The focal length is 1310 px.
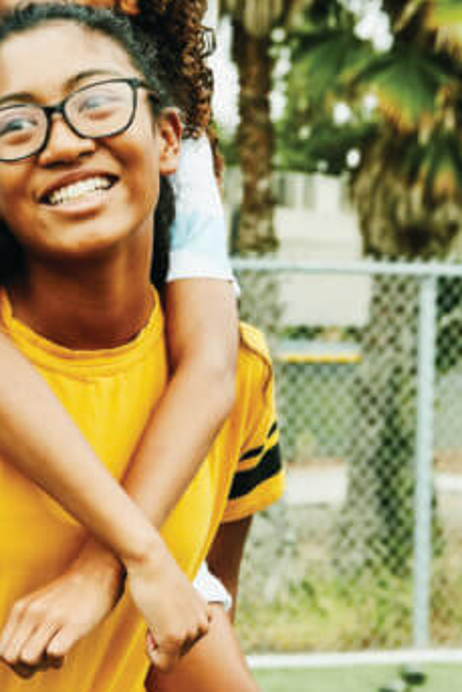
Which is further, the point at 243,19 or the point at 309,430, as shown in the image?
the point at 309,430

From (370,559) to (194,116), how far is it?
6.69 meters

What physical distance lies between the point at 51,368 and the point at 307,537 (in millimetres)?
7752

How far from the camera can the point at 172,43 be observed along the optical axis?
6.45ft

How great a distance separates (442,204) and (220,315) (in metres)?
6.94

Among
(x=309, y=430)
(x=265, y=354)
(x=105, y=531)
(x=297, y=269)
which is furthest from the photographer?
(x=309, y=430)

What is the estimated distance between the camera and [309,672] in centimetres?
696

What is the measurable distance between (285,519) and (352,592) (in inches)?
27.6

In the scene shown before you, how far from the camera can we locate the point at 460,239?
9.04m

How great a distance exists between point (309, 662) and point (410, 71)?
3.62m

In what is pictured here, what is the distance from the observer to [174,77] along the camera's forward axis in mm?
1865

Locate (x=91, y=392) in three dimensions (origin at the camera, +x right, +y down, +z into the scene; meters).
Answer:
(-0.16, 0.05, 1.52)

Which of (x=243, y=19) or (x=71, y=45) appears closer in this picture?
(x=71, y=45)

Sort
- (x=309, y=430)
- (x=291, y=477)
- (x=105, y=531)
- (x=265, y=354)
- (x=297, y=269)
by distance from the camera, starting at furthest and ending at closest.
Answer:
1. (x=291, y=477)
2. (x=309, y=430)
3. (x=297, y=269)
4. (x=265, y=354)
5. (x=105, y=531)

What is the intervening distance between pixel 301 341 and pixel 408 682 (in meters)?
2.94

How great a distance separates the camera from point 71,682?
1.50 meters

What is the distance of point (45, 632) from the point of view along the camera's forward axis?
4.23ft

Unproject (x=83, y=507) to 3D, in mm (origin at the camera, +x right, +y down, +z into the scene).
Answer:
(-155, 170, 1362)

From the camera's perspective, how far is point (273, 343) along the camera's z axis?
8.25 metres

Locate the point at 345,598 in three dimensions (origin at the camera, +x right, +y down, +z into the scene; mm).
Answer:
(702, 1539, 7948)

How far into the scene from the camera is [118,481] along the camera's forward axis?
1464mm

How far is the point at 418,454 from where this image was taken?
24.3ft

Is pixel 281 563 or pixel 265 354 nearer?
pixel 265 354
